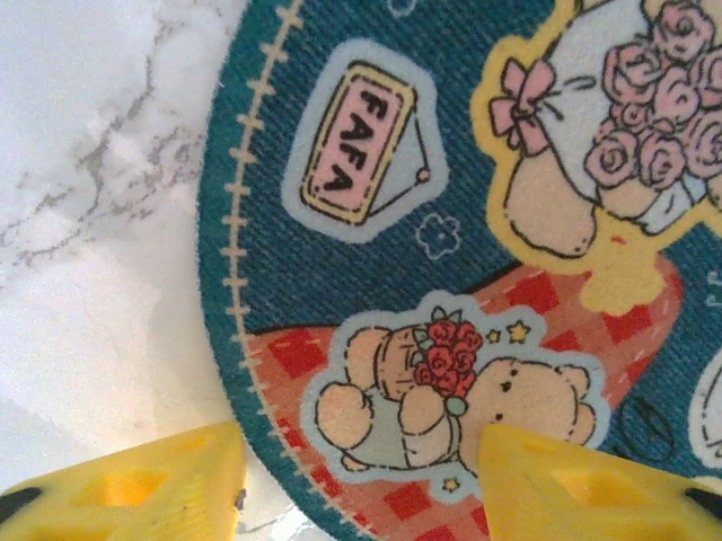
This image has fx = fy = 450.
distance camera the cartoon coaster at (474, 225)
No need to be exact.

8 centimetres

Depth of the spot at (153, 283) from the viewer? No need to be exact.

8 centimetres

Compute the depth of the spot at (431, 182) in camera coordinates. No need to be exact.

8 centimetres

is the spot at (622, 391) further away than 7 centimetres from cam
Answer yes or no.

yes

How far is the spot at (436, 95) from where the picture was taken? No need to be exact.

7 centimetres

